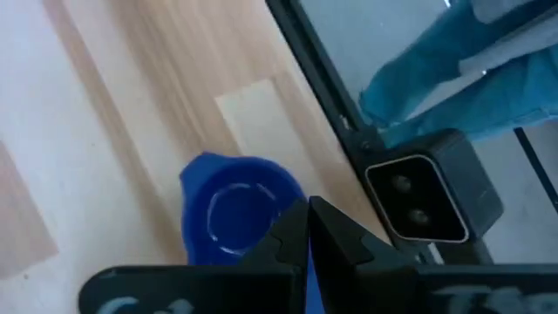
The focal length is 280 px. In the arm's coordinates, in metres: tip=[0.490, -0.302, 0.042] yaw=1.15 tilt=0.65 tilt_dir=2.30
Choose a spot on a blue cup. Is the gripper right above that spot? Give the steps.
Blue cup: pixel (241, 190)
Going straight down, the gripper lands at: (280, 213)
Error right in the image ≈ -0.022 m
Error up in the image ≈ 0.010 m
Image right, in the arm's axes = (cos(yaw), sin(yaw)) = (cos(1.15), sin(1.15)) = (0.408, 0.913)
Image up, in the arm's axes = (-sin(yaw), cos(yaw)) = (-0.913, 0.408)
Move = error right * image right + error up * image up = -0.022 * (0.408, 0.913) + 0.010 * (-0.913, 0.408) = (-0.018, -0.016) m
Target = tip + move = (0.490, -0.302) + (-0.018, -0.016) = (0.472, -0.318) m
Length of the move = sqrt((-0.018)^2 + (-0.016)^2) = 0.024 m
Lined up (within 0.02 m)? 0.024 >= 0.02, so no
